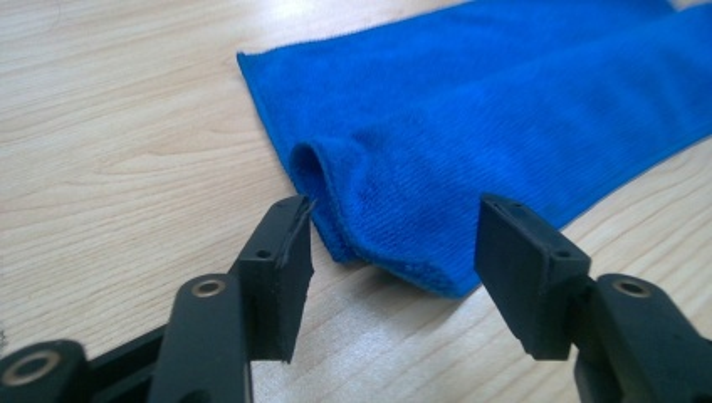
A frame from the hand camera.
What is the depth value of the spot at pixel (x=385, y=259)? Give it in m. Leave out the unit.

0.122

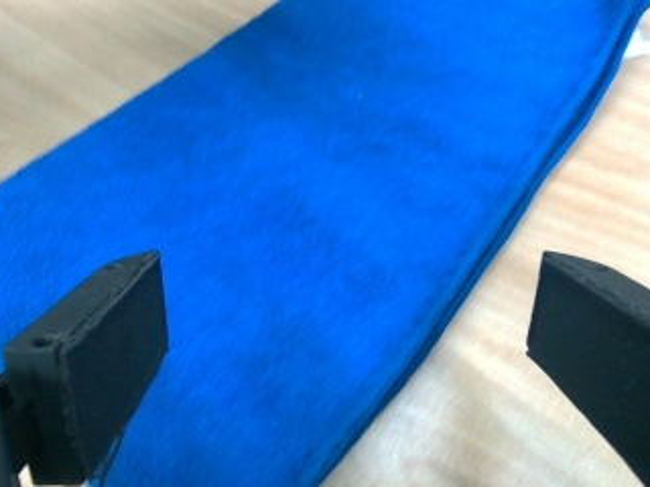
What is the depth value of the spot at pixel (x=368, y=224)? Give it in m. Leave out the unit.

0.154

